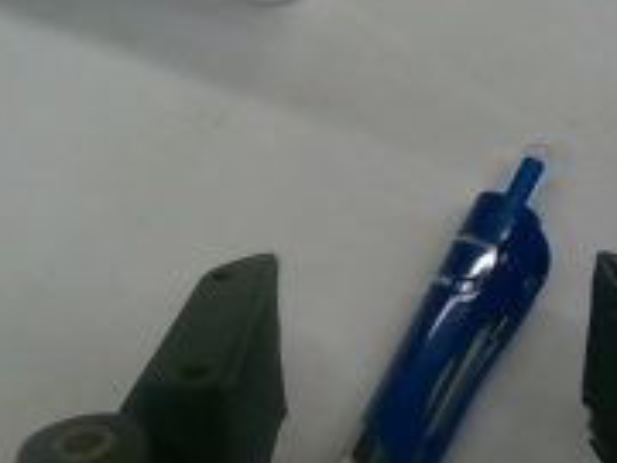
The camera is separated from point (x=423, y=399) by 11cm.
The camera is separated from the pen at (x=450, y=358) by 12cm.
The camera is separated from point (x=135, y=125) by 15cm.
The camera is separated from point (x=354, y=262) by 13cm.
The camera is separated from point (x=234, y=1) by 15cm.
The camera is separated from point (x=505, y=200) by 12cm.
